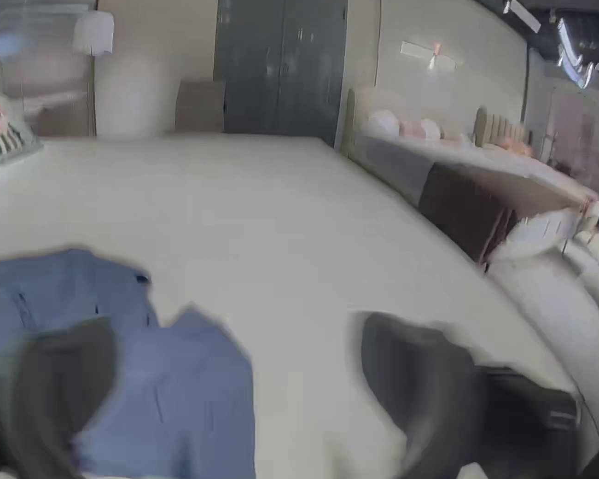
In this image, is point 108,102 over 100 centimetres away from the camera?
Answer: Yes
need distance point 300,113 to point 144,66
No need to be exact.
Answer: About 181 centimetres
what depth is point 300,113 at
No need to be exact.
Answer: About 273 centimetres
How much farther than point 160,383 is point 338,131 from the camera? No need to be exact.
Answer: About 274 centimetres
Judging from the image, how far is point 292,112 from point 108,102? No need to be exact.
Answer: About 208 centimetres
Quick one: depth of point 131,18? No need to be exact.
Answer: About 162 centimetres
